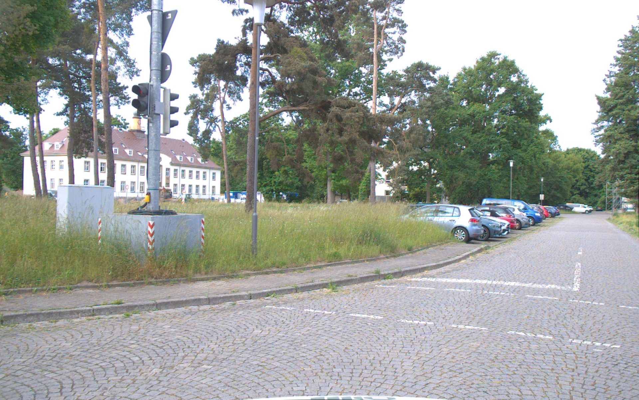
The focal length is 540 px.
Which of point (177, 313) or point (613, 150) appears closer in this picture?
point (177, 313)

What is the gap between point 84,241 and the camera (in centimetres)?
934

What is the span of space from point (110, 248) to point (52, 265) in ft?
3.04

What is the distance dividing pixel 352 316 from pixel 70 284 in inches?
180

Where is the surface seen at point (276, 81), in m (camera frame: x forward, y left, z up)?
(28.00, 2.51, 5.73)

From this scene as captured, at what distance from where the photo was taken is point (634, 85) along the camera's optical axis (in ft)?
248

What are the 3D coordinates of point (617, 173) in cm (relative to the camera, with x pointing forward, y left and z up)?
(7579, -4124, 306)

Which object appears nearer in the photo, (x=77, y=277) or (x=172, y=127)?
(x=77, y=277)

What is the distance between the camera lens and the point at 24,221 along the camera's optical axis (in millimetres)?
9545

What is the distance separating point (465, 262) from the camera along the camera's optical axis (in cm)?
1493

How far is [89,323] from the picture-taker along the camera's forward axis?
6943 millimetres

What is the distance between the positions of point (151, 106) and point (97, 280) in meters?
3.42

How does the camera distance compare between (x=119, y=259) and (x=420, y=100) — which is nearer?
(x=119, y=259)

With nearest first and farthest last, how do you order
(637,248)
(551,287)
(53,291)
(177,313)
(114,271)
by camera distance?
1. (177,313)
2. (53,291)
3. (114,271)
4. (551,287)
5. (637,248)

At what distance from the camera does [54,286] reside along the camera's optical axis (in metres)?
8.46

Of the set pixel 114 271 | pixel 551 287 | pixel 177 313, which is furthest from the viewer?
pixel 551 287

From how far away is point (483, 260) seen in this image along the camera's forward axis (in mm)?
15308

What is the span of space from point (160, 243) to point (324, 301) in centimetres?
315

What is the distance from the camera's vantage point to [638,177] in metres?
74.9

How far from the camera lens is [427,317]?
737 cm

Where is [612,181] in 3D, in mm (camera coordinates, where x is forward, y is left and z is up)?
(78085, -41825, 2061)

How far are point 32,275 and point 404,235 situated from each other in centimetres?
1087

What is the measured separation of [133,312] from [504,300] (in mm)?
5675
